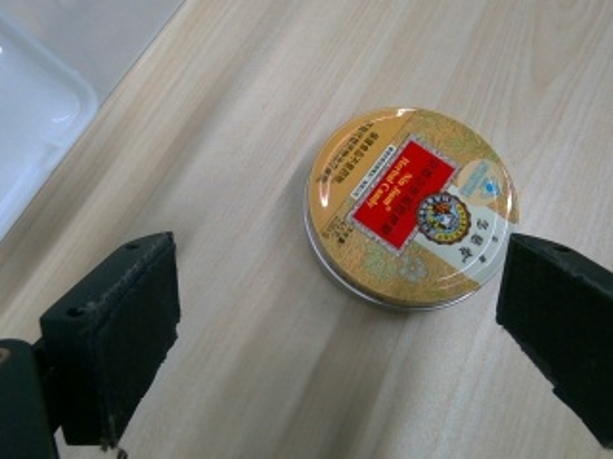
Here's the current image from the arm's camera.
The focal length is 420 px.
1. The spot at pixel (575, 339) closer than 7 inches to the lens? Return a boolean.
true
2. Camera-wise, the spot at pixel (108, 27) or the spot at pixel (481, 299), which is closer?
The closer one is the spot at pixel (481, 299).
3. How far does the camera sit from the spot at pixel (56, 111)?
Close to 4.1 inches.
